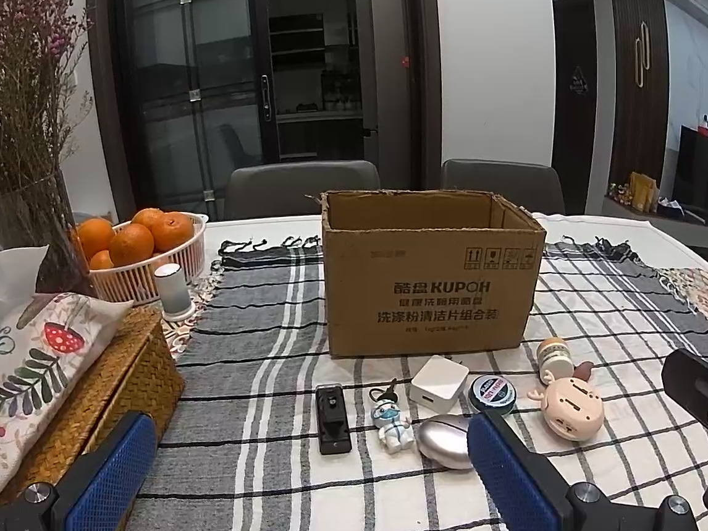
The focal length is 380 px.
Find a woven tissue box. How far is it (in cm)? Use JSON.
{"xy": [69, 411], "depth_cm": 24.3}
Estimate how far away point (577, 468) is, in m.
0.257
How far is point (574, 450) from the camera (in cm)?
27.3
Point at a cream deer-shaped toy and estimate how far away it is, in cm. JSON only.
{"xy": [573, 409], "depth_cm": 27.7}
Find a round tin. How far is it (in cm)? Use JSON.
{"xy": [492, 395], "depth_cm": 32.6}
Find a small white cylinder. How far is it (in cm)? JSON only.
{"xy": [172, 290], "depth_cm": 49.4}
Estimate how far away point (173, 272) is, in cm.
48.7
